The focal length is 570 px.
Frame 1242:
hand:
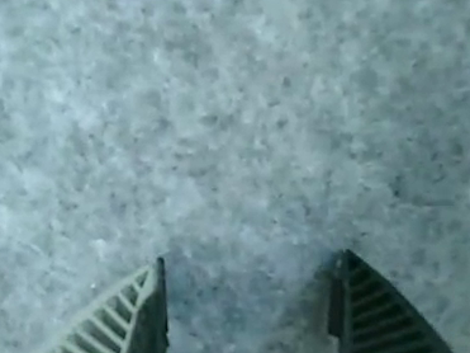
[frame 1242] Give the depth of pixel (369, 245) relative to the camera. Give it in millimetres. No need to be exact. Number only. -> 124
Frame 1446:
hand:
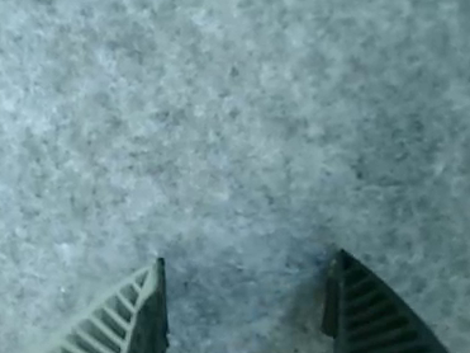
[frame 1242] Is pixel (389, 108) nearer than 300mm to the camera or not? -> yes
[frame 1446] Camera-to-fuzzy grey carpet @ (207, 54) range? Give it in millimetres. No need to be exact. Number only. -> 106
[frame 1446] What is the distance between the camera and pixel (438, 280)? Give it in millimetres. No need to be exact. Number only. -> 118
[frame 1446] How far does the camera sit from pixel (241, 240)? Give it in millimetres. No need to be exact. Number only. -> 114
